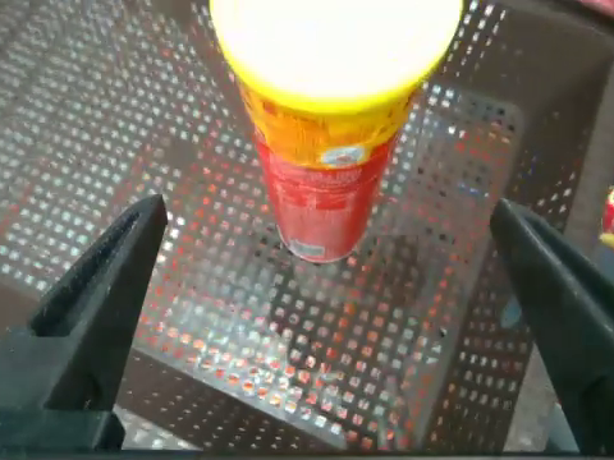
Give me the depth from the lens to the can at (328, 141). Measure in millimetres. 133 mm, roughly.
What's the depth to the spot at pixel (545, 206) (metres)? Roughly 0.268 m from the viewpoint.
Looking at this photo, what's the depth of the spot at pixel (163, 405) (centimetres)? About 24.3 cm from the camera.
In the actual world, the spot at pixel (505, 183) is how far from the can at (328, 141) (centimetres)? Around 22.4 cm.
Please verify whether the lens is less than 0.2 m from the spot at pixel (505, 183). No
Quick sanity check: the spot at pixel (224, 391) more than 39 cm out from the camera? No
